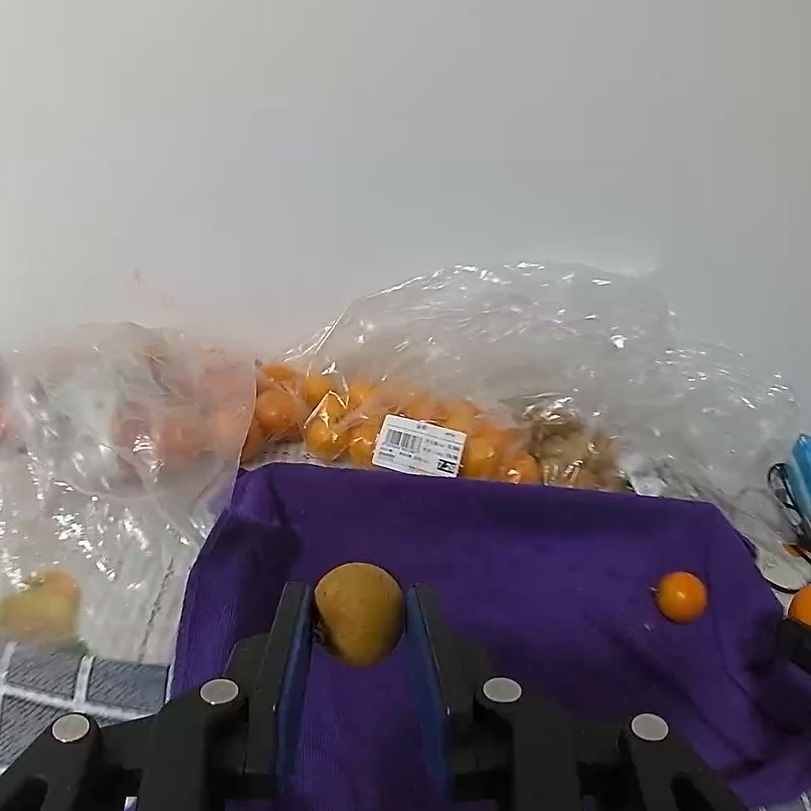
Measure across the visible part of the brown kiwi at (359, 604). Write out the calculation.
Actual size ≈ 2.6 cm
Edges: (359, 562), (359, 666)
Apparent size = 666 − 562 = 104 px
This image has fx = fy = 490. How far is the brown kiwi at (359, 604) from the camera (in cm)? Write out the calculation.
Distance = focal length × actual size ÷ apparent size = 490 × 2.6 ÷ 104 = 12.2 cm
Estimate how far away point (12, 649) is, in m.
0.180
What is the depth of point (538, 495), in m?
0.286
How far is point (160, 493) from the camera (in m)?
0.253
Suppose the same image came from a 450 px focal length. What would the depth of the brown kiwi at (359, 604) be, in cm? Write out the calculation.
Distance = focal length × actual size ÷ apparent size = 450 × 2.6 ÷ 104 = 11.2 cm
